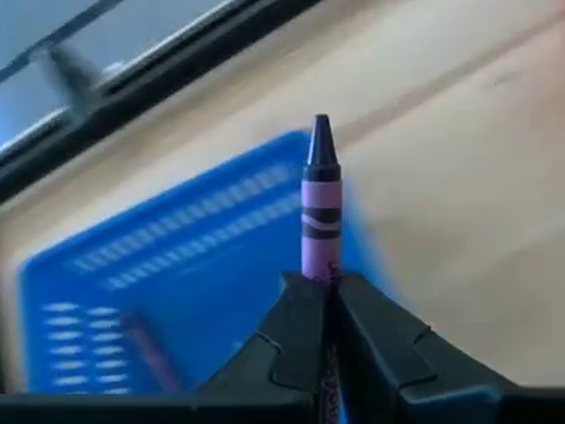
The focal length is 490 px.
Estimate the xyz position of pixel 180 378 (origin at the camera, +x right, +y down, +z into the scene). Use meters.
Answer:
(-0.051, 0.083, 0.242)

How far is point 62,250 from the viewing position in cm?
21.9

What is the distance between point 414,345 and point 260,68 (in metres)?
0.247

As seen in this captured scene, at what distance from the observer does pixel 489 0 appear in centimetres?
25.9

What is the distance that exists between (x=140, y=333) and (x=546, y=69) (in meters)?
0.243

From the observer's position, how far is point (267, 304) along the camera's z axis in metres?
0.242

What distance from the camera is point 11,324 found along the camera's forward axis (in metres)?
0.287

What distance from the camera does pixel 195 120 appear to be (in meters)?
0.294

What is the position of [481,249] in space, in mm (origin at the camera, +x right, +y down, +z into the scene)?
(91, 17, 220)

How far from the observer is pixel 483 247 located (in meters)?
0.220

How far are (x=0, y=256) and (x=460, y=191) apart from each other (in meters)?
0.277

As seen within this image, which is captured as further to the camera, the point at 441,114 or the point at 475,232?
the point at 441,114

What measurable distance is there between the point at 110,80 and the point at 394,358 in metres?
0.285

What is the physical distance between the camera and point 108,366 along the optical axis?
23.4cm

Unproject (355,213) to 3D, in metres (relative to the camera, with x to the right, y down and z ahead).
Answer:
(0.037, 0.001, 0.244)

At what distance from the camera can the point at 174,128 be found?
0.973ft

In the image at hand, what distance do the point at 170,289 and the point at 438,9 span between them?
0.692 ft

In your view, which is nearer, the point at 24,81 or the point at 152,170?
the point at 152,170

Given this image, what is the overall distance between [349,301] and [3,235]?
0.966 feet

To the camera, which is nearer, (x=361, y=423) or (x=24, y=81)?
(x=361, y=423)

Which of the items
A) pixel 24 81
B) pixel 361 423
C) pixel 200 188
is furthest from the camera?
pixel 24 81

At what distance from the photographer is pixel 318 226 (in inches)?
3.76

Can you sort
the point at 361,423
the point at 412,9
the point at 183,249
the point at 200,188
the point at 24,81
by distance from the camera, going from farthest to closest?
1. the point at 24,81
2. the point at 412,9
3. the point at 183,249
4. the point at 200,188
5. the point at 361,423
